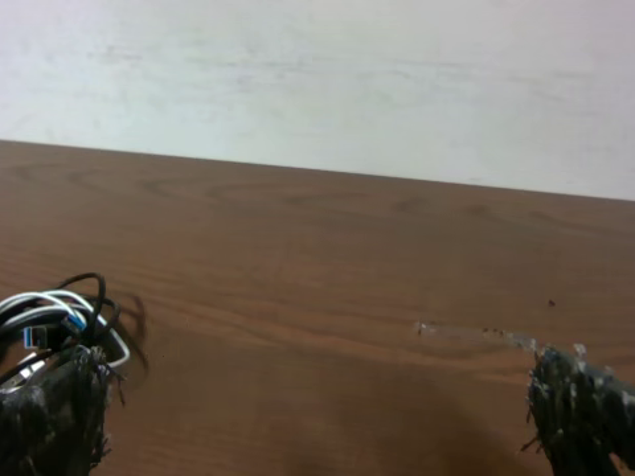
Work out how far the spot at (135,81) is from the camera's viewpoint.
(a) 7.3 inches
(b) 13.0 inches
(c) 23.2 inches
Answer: (c) 23.2 inches
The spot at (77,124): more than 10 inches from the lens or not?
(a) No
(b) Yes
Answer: (b) Yes
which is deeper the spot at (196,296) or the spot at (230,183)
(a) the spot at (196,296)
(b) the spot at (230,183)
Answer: (b) the spot at (230,183)
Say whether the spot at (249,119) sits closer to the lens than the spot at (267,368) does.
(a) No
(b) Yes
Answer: (a) No
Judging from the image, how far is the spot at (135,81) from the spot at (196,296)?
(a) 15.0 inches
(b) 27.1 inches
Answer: (a) 15.0 inches
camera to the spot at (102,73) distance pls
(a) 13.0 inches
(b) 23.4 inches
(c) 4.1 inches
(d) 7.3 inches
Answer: (b) 23.4 inches
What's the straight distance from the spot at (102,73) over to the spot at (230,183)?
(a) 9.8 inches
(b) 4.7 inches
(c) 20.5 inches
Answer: (a) 9.8 inches
